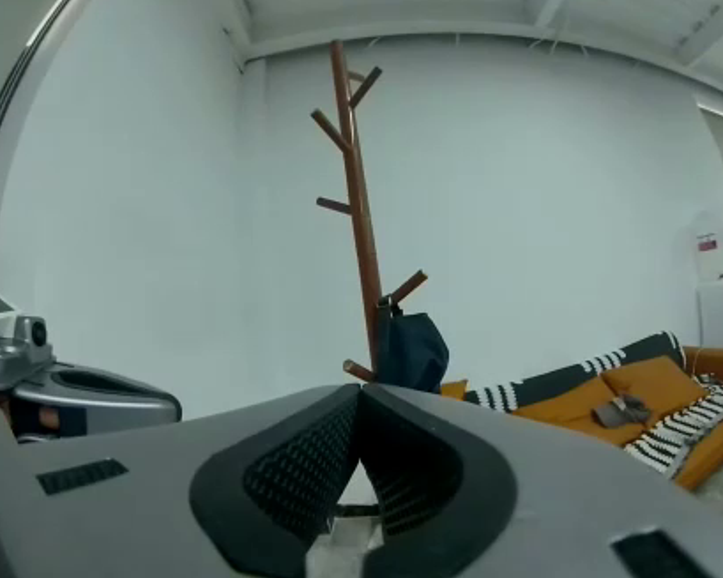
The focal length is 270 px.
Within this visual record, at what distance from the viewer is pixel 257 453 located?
0.196ft

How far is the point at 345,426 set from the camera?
0.10 m

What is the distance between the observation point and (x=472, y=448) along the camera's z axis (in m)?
0.06

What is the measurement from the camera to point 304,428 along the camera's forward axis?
0.08m

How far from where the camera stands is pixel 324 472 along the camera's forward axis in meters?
0.09

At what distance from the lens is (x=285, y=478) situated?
0.229 feet

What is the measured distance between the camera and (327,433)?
0.09 metres
